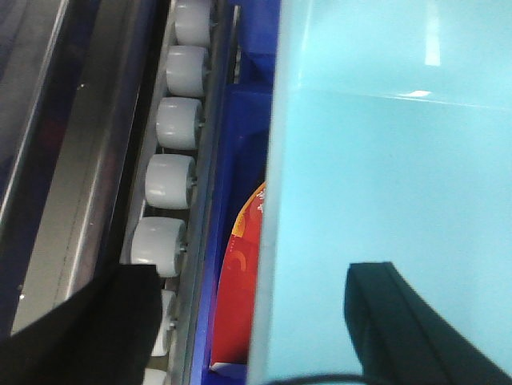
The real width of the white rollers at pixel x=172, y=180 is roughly 2.9 centimetres.
